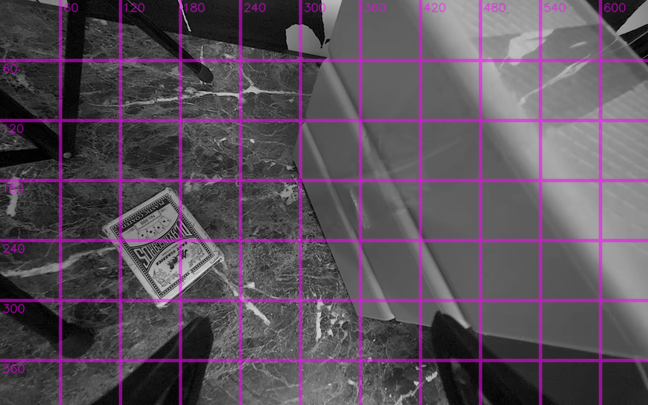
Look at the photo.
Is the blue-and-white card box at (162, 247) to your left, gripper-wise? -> yep
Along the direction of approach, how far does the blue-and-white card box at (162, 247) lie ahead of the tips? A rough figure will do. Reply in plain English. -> Only counting the approach direction, the blue-and-white card box at (162, 247) is forward of the fingertip plane by 11 centimetres.
